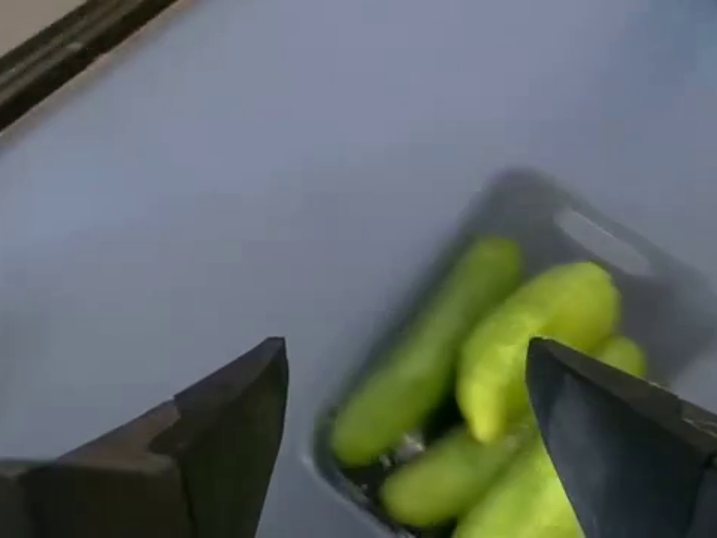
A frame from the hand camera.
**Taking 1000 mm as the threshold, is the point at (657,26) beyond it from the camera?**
No

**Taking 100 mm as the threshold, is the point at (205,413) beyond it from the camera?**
No

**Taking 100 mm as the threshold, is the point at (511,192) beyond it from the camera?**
Yes

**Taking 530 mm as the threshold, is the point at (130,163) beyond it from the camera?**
No

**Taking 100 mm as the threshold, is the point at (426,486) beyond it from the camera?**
Yes

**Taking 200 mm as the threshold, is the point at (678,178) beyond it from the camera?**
Yes

